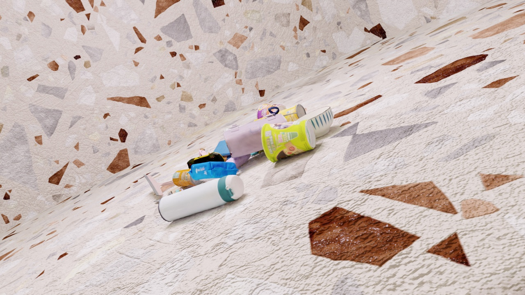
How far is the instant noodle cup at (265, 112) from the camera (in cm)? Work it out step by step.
Opposite edges: (257, 117), (285, 106)
Physical size across the line of sight ~ 12.6 cm
Apparent size = sqrt((285 - 257)**2 + (117 - 106)**2) = 30 px
Focal length ~ 380 px
Depth = focal length * physical size / apparent size = 380 * 12.6 / 30 = 159.6 cm
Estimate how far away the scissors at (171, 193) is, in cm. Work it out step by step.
Opposite edges: (154, 202), (191, 185)
Physical size across the line of sight ~ 12.9 cm
Apparent size = sqrt((191 - 154)**2 + (202 - 185)**2) = 41 px
Depth = focal length * physical size / apparent size = 380 * 12.9 / 41 = 119.6 cm
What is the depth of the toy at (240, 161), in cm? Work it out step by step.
Opposite edges: (226, 161), (250, 157)
Physical size across the line of sight ~ 7.8 cm
Apparent size = sqrt((250 - 226)**2 + (161 - 157)**2) = 24 px
Depth = focal length * physical size / apparent size = 380 * 7.8 / 24 = 123.5 cm
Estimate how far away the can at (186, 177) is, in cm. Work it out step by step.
Opposite edges: (175, 185), (203, 181)
Physical size across the line of sight ~ 9.2 cm
Apparent size = sqrt((203 - 175)**2 + (185 - 181)**2) = 28 px
Depth = focal length * physical size / apparent size = 380 * 9.2 / 28 = 124.9 cm
